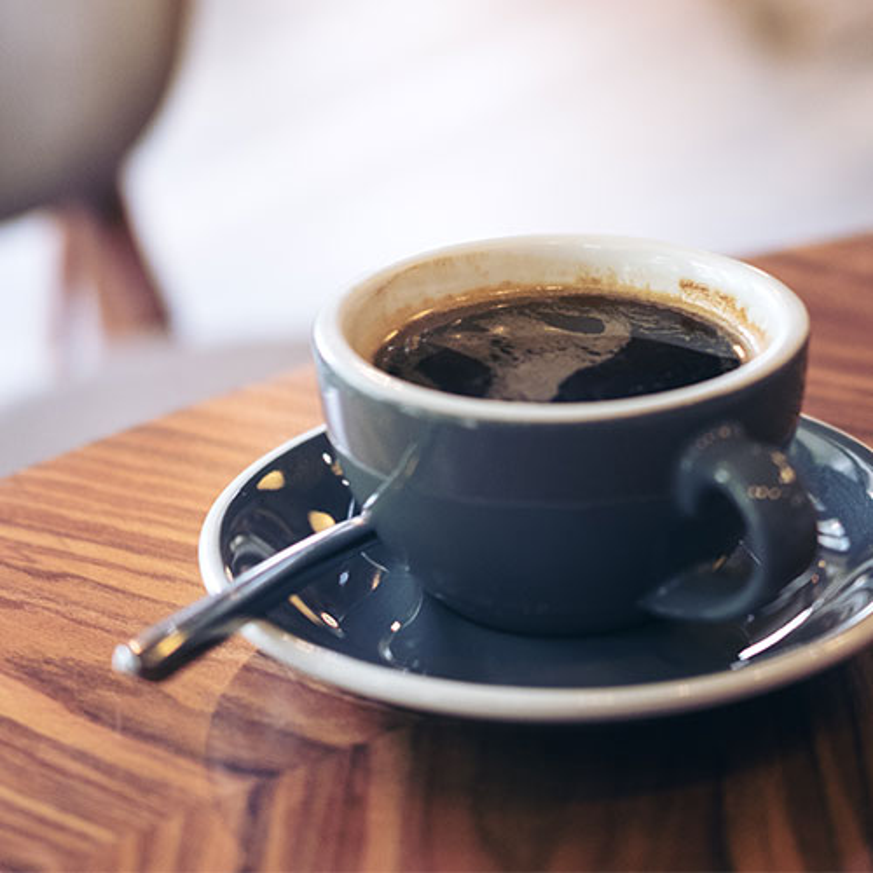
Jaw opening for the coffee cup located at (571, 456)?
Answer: 93 mm.
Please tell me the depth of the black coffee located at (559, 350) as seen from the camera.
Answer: 371 mm.
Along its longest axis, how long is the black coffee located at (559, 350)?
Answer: 76 mm.
